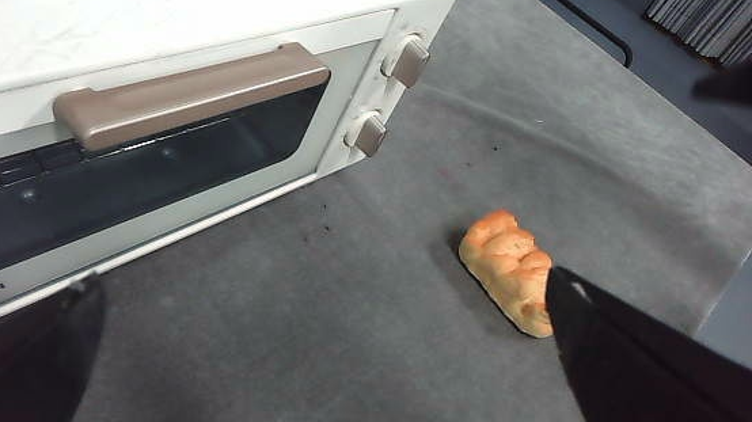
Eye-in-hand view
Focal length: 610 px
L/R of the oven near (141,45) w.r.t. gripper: left
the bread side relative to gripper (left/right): right
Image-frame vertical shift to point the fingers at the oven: up
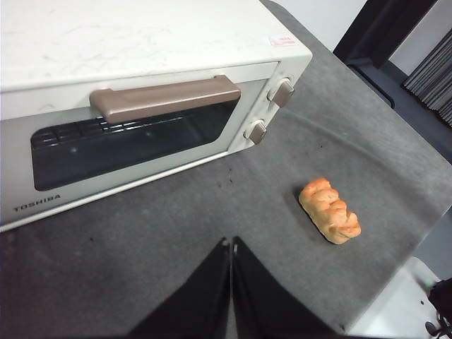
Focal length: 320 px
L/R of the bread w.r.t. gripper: right
